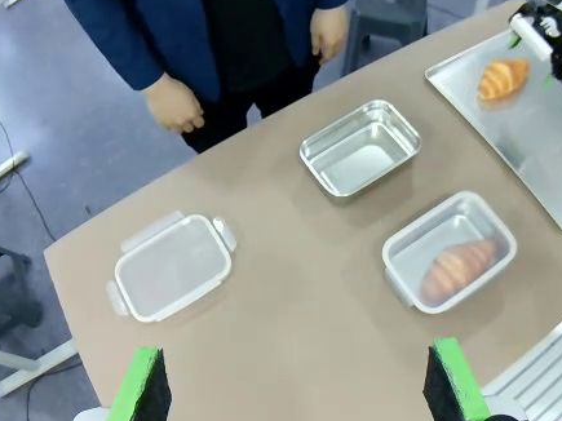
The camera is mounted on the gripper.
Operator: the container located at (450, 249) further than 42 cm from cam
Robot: Yep
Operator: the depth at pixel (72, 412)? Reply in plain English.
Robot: Maybe 153.2 cm.
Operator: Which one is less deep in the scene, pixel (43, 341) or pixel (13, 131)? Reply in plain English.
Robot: Pixel (43, 341) is closest.
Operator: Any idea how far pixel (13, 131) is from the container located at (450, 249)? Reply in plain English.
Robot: That's roughly 224.1 cm.
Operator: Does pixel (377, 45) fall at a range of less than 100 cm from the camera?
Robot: Nope
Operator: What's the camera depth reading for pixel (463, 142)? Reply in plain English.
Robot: Estimated at 79.8 cm.
